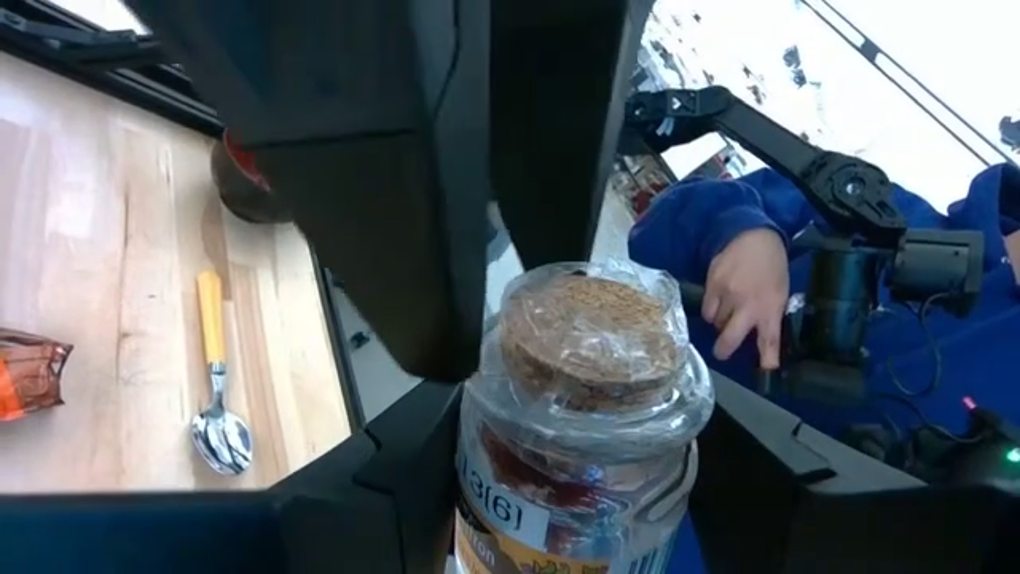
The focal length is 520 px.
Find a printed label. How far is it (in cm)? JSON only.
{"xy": [515, 517], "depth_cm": 7.2}
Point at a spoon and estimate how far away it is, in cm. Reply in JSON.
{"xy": [220, 437], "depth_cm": 37.2}
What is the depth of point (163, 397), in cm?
37.1
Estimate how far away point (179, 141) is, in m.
0.525
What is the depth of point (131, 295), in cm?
39.5
